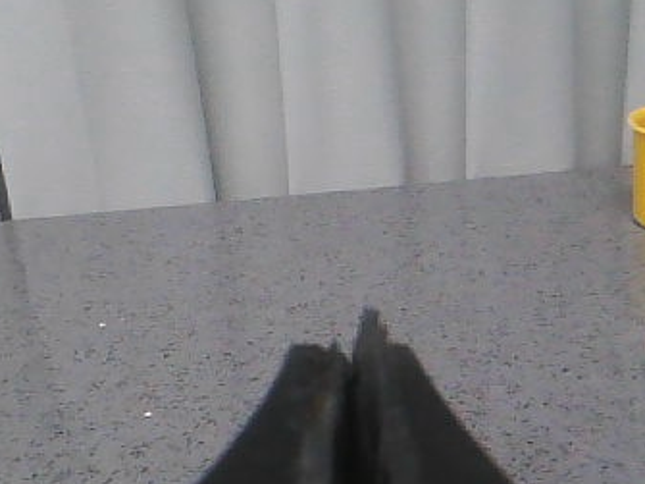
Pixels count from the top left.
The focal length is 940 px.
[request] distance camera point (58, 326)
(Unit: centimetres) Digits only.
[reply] 54.8
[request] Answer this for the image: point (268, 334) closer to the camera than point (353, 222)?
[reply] yes
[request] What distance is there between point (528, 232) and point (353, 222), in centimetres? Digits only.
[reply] 12.1
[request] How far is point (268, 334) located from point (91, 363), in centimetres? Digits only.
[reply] 9.4
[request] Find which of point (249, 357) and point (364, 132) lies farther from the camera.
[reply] point (364, 132)
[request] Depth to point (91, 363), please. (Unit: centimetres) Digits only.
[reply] 50.5
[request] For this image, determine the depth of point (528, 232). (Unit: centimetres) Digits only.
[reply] 61.6
